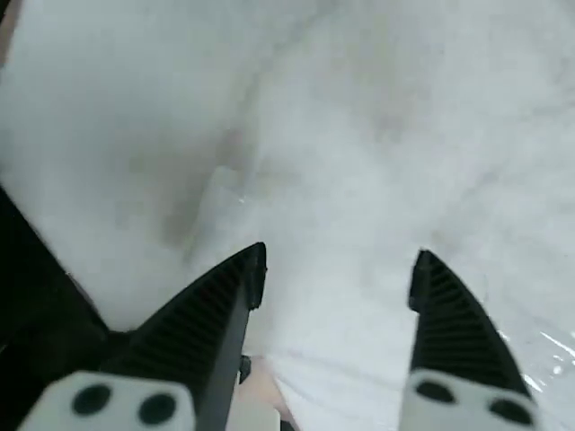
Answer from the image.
Prompt: What's farther from the viewpoint: the point at (425, 109) or the point at (128, 298)?
A. the point at (425, 109)
B. the point at (128, 298)
Response: B

Prompt: Depth to the point at (433, 238), please.
A. 15.9 centimetres
B. 9.3 centimetres
C. 27.0 centimetres
Response: A

Prompt: Let me know the depth of the point at (486, 254).
A. 23.9 centimetres
B. 10.8 centimetres
C. 7.2 centimetres
D. 16.0 centimetres
Response: D

Prompt: From where the camera stands, is the point at (75, 403) or the point at (105, 121) closer?
A. the point at (75, 403)
B. the point at (105, 121)
Response: A

Prompt: How far away does the point at (473, 180) sit from the point where this was shot?
A. 7.3 centimetres
B. 31.8 centimetres
C. 15.2 centimetres
D. 3.5 centimetres
Response: C

